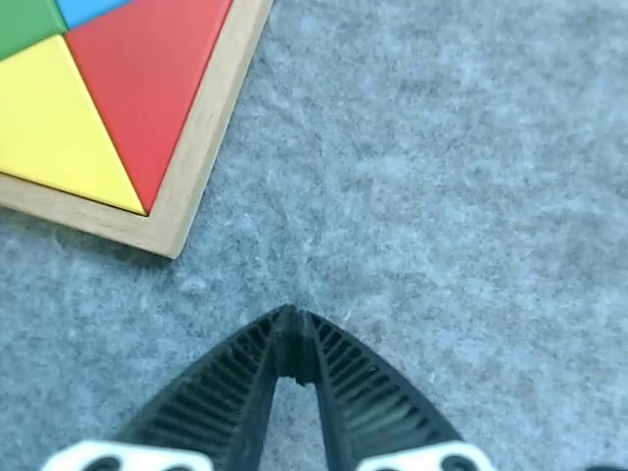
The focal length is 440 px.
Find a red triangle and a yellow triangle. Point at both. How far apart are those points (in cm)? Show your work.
Red triangle: pixel (142, 54), depth: about 14.1 cm
Yellow triangle: pixel (55, 141), depth: about 13.6 cm
Difference across the image: about 3.8 cm
Depth difference = 14.1 - 13.6 = 0.5 cm
Straight-line distance = sqrt(difference across the image^2 + depth difference^2) = sqrt(3.8^2 + 0.5^2) = 3.8 cm
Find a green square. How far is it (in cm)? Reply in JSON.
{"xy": [29, 22], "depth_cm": 14.3}
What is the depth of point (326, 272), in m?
0.14
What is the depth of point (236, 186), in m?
0.14
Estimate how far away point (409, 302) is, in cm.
13.6
